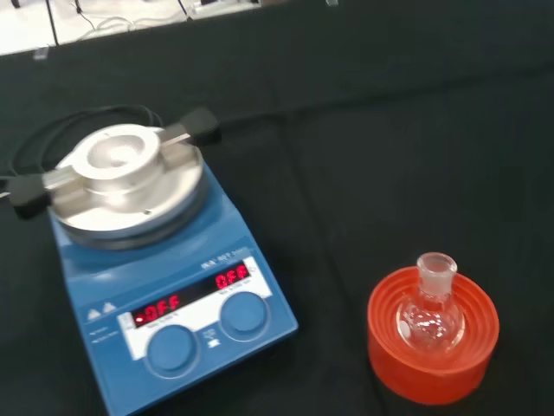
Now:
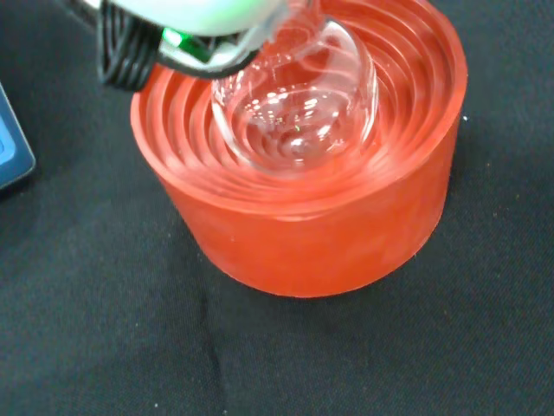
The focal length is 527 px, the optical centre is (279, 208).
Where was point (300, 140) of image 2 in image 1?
[434, 342]
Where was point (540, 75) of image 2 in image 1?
[527, 315]
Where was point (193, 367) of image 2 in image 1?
out of view
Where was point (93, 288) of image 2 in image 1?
[332, 389]
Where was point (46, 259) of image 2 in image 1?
[307, 372]
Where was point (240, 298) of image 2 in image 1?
[399, 402]
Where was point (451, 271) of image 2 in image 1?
[488, 401]
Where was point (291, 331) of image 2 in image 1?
out of view
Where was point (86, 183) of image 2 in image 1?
[318, 337]
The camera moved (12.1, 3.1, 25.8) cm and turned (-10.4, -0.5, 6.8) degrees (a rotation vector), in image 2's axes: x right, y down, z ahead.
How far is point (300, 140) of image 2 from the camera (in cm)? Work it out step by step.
Same point in image 1: (434, 342)
Lens distortion: small
Corrected for the turn = (434, 342) rotated by (10.4, 0.5, -6.8) degrees = (444, 225)
Shift in x = 444 - 300 = 144 px
Pixels from centre = 444 - 279 = 165 px
Depth = (focal length * move right - pixels from centre * move ahead) / shift = (527 * 12.1 - 165 * 25.8) / 144 = (6376.7 - 4257) / 144 = 2119.7 / 144 = 14.7 cm
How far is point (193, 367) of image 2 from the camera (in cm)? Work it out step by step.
Same point in image 1: out of view, so can't triangulate
Depth ~ 16.0 cm
